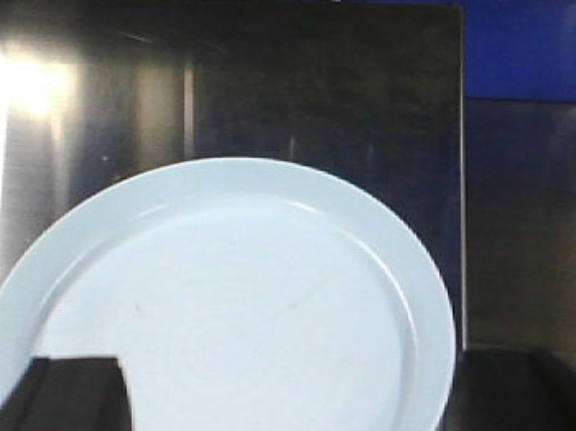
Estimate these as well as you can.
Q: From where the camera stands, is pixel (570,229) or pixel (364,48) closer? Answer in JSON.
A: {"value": "pixel (364,48)"}
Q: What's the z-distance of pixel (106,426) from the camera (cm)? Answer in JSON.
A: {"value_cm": 9.2}
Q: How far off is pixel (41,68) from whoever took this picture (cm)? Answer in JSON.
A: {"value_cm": 47.2}
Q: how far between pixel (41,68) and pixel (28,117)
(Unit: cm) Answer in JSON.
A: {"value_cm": 4.4}
